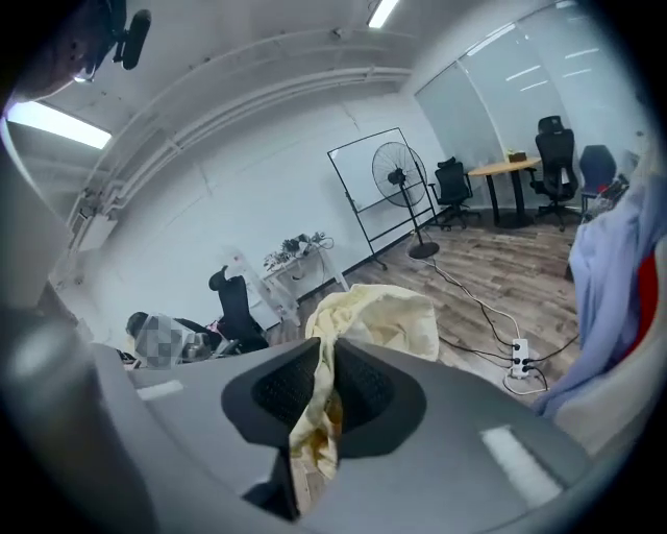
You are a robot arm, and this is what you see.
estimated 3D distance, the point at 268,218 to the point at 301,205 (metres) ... 0.49
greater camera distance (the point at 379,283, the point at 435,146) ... point at 435,146
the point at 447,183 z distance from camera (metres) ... 2.09
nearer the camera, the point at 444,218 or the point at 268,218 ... point at 268,218
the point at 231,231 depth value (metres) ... 1.93
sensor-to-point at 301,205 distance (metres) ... 2.10
